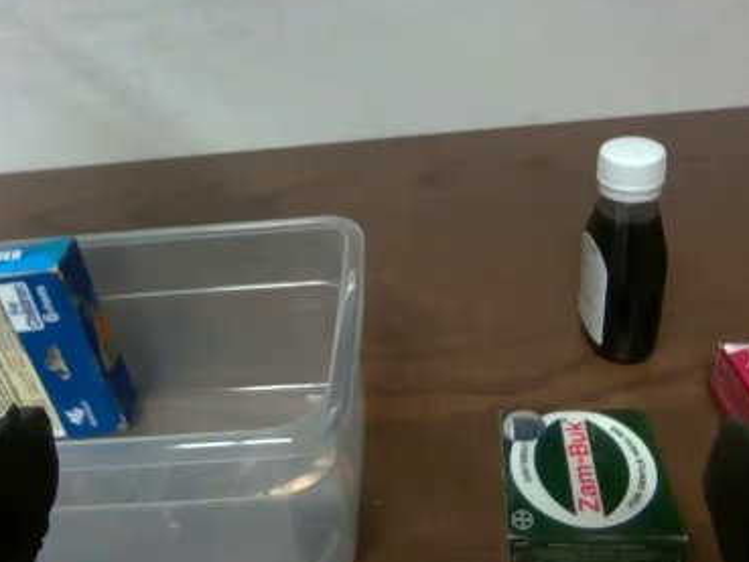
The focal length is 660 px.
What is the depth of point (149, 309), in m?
0.32
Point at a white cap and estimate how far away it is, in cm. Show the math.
Location: (632, 155)
Opposite edges: (597, 169), (664, 169)
Apparent span = 664 - 597 = 67 px
Actual span ≈ 2.8 cm
Distance from the camera = focal length × actual span / apparent span = 660 × 2.8 / 67 = 27.6 cm
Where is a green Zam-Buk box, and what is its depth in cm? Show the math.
Location: (595, 524)
Opposite edges: (507, 495), (671, 492)
Apparent span = √((671 - 507)² + (495 - 492)²) = 164 px
Actual span ≈ 6.1 cm
Distance from the camera = focal length × actual span / apparent span = 660 × 6.1 / 164 = 24.5 cm
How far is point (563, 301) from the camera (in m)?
0.39
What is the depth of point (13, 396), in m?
0.30
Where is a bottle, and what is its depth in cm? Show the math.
Location: (622, 264)
Opposite edges: (582, 246), (665, 252)
Apparent span = √((665 - 582)² + (252 - 246)²) = 83 px
Actual span ≈ 3.8 cm
Distance from the camera = focal length × actual span / apparent span = 660 × 3.8 / 83 = 30.2 cm
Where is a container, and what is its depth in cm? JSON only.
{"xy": [208, 502], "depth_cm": 20.2}
